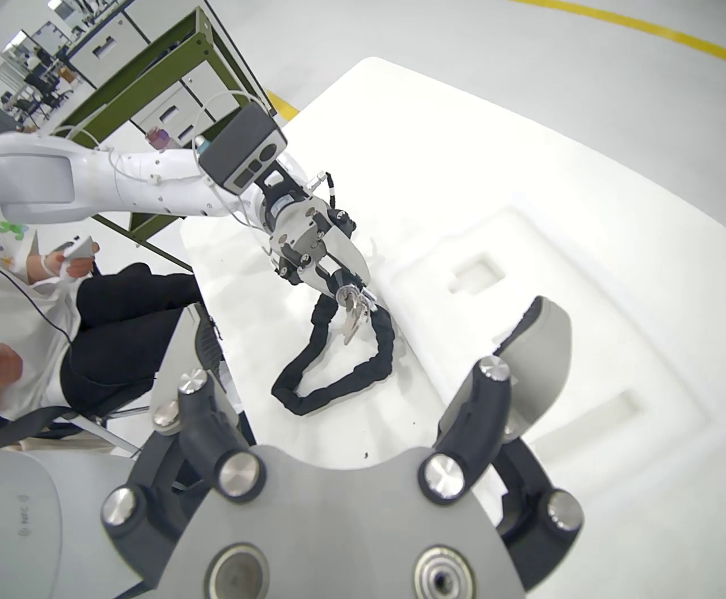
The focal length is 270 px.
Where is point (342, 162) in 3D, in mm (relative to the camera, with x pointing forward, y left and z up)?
(501, 20, 239)

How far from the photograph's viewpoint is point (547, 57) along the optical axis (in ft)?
3.999

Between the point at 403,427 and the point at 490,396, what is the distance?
274mm

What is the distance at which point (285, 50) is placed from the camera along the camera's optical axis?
239.4cm

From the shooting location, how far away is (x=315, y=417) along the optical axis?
353mm

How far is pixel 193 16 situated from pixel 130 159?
0.896 m

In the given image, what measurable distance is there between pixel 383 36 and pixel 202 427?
261.4 cm

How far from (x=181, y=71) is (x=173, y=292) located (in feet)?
1.942

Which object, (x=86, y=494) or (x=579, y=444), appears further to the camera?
(x=86, y=494)

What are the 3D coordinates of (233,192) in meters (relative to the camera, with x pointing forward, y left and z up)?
(0.229, 0.102, 0.084)

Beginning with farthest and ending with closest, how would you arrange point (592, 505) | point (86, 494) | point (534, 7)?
point (534, 7)
point (86, 494)
point (592, 505)

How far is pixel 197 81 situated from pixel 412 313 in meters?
2.072

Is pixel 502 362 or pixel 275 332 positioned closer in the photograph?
pixel 502 362

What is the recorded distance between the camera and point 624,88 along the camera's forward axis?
3.301ft

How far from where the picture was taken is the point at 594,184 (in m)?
0.318

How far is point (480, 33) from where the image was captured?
147.8 cm

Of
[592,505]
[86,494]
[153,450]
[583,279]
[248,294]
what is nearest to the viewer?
[153,450]

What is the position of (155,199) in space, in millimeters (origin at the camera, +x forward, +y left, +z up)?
(363, 270, 126)

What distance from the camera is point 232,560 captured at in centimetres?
4.6

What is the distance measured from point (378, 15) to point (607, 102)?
1.963m

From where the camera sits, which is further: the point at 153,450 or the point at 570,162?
the point at 570,162

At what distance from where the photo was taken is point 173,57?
25.67 inches

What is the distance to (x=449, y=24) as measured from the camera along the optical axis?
1.627 metres
